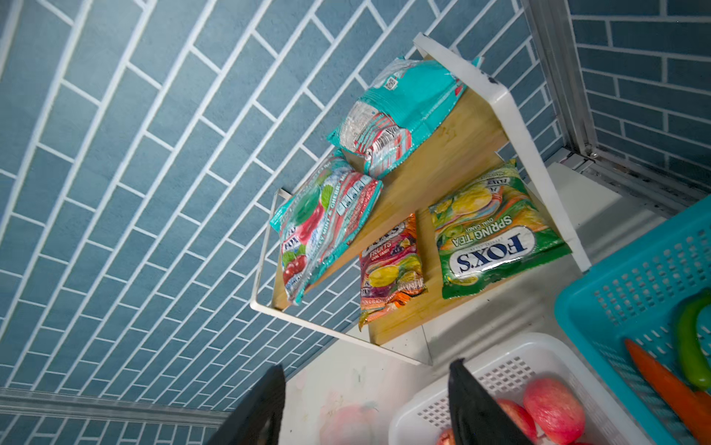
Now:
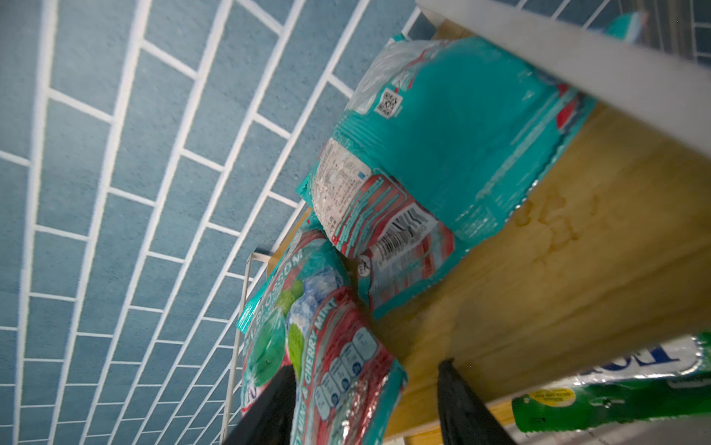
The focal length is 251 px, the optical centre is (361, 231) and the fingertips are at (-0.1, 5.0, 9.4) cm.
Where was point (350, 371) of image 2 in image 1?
[358, 190]
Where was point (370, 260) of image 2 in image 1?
[372, 151]
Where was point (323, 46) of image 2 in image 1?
[356, 55]
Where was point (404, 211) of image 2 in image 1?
[391, 128]
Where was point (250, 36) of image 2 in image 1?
[314, 40]
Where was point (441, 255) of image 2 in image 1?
[405, 147]
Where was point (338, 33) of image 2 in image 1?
[366, 50]
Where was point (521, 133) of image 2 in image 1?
[441, 95]
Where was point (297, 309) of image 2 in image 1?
[329, 179]
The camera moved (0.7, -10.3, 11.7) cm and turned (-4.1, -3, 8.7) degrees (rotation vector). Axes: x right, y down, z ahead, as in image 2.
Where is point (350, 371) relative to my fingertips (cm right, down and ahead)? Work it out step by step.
In image 1: (358, 190)
Lens distortion: small
Without the rotation = (358, 190) rotated by (4.1, 3, -8.7) degrees = (364, 171)
Disparity in y = 171 − 371 = -200 px
Pixels from centre = 171 − 231 = -60 px
Depth = (focal length × move down − pixels from centre × move ahead) ÷ disparity = (251 × (-10.3) − (-60) × 11.7) ÷ (-200) = (-2585.3 − (-702)) ÷ (-200) = -1883.3 ÷ (-200) = 9.4 cm
Right of the camera ≈ -0.4 cm
Down from the camera ≈ 4.9 cm
From the fingertips = (right, down, depth) − fingertips = (-0.4, 4.9, 9.4) − (-0.1, 5.0, 9.4) = (-0.3, -0.1, 0.0) cm
Between the fingers? yes
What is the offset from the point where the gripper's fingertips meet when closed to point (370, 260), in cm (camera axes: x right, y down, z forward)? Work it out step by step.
In image 1: (372, 151)
Lens distortion: small, but non-square pixels can throw off triangulation
Depth ≈ 11.7 cm
Right of the camera ≈ 0.4 cm
Down from the camera ≈ 1.2 cm
From the fingertips = (right, down, depth) − fingertips = (0.4, 1.2, 11.7) − (-0.1, 5.0, 9.4) = (0.5, -3.8, 2.3) cm
Between the fingers? no
